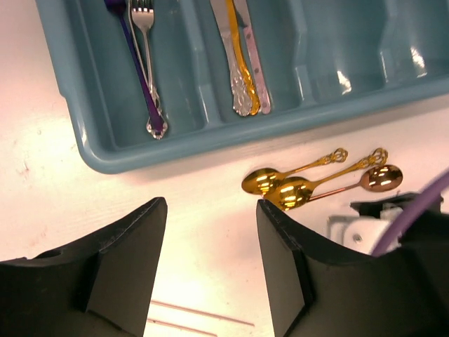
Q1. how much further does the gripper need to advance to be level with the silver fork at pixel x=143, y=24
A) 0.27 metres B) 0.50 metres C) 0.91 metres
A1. A)

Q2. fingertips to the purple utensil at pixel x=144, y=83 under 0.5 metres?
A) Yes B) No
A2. A)

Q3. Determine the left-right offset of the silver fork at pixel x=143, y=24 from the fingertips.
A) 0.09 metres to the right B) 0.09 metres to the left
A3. B)

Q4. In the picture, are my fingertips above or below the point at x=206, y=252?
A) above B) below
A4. A)

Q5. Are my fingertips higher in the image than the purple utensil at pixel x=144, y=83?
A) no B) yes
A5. A)

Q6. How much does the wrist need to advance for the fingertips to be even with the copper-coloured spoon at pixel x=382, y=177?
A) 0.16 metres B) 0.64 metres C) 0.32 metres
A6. A)

